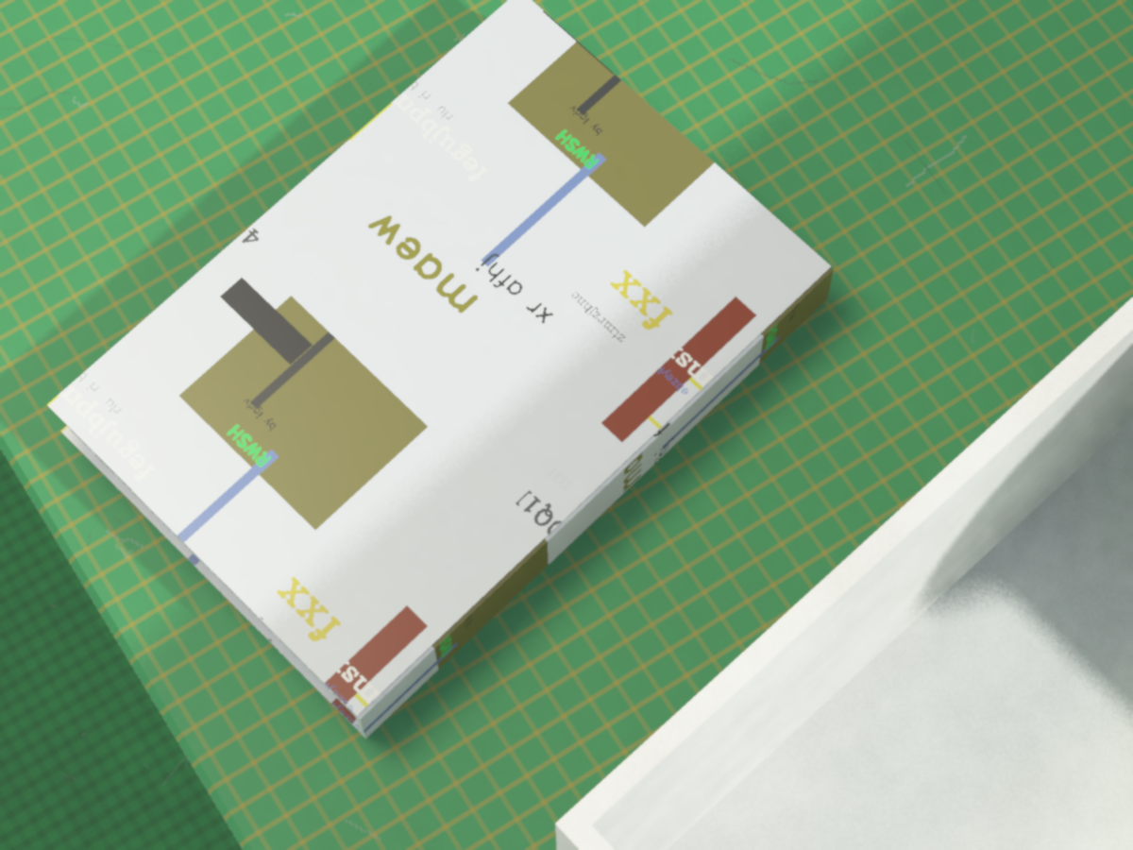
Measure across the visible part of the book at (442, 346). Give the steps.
Actual size ≈ 17.9 cm
Opposite edges: (203, 575), (673, 127)
Size in pixels = sqrt((673 - 203)^2 + (575 - 127)^2) = 649 px
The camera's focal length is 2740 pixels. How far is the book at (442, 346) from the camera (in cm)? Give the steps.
Distance = focal length * actual size / size in pixels = 2740 * 17.9 / 649 = 75.6 cm
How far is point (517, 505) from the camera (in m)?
0.726
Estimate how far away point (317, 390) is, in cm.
73.8
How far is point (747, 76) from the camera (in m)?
0.794
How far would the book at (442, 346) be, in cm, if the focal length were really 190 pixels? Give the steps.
Distance = focal length * actual size / size in pixels = 190 * 17.9 / 649 = 5.2 cm
